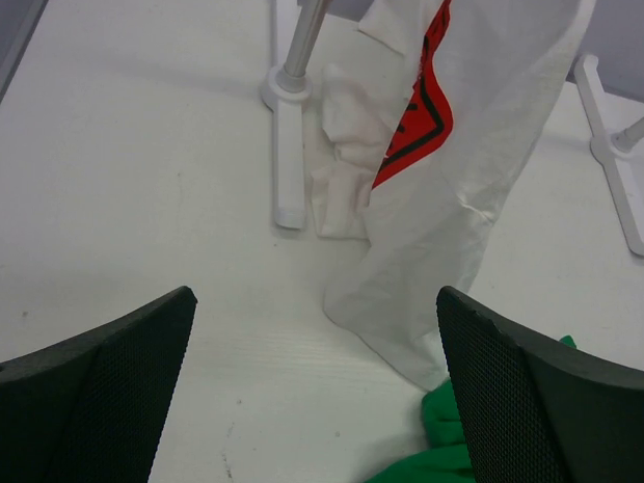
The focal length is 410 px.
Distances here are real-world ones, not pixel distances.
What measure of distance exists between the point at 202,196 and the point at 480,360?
36.3 centimetres

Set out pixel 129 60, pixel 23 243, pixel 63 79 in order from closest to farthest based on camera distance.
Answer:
1. pixel 23 243
2. pixel 63 79
3. pixel 129 60

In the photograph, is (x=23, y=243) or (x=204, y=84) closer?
(x=23, y=243)

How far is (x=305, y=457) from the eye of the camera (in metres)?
0.348

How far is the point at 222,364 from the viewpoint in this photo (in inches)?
14.25

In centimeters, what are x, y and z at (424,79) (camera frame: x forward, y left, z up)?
(33.3, -8.5, 13.4)

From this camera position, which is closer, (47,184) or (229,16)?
(47,184)

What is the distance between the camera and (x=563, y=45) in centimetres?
18.7

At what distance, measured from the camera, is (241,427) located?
0.345m

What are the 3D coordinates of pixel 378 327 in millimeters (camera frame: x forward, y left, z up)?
(385, -54, -83)

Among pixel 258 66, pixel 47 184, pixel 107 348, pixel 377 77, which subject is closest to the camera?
pixel 107 348

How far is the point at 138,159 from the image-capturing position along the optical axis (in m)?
0.421

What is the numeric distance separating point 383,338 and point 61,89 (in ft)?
1.380

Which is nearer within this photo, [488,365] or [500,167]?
[488,365]

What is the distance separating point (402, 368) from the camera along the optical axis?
39.1cm

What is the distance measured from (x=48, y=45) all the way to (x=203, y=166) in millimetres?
218

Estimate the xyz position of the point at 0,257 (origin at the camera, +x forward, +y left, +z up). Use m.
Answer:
(0.352, 0.277, -0.014)

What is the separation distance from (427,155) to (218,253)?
21.8cm

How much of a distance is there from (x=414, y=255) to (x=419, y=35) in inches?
16.56

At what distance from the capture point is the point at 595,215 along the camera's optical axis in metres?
0.564

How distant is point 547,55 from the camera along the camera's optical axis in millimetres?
190

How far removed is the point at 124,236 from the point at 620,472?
0.402 metres

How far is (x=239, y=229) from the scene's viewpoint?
0.417 meters
